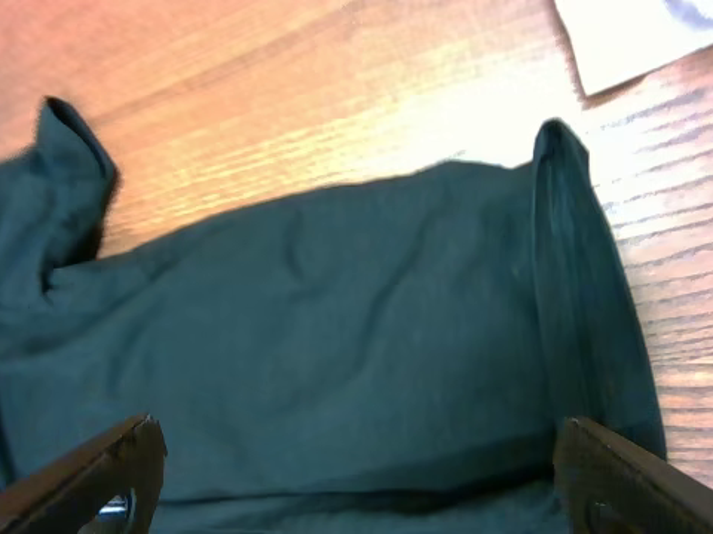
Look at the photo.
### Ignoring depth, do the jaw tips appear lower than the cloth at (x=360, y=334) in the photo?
Yes.

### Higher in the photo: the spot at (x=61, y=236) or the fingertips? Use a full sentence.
The spot at (x=61, y=236) is higher in the photo.

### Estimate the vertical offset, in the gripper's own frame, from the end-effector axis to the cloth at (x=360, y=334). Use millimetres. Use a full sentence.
In the gripper's frame, the vertical correction needed to align with the cloth at (x=360, y=334) is 77 mm down.

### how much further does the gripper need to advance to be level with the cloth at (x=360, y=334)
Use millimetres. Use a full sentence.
Only counting the approach direction, the cloth at (x=360, y=334) is forward of the fingertip plane by 158 mm.

